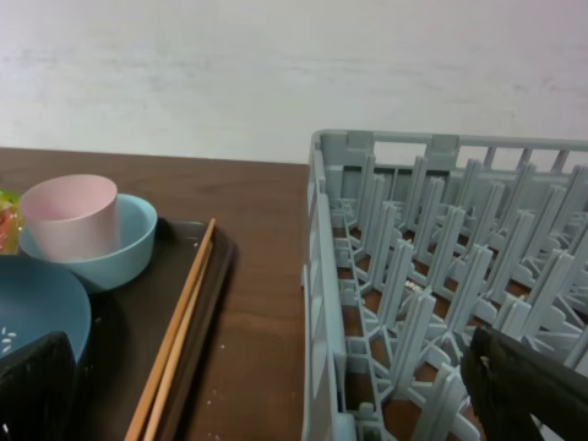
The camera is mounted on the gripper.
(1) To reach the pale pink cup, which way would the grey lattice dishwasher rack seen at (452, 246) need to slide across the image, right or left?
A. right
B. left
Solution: B. left
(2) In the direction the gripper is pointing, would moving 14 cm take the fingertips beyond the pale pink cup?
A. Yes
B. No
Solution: B. No
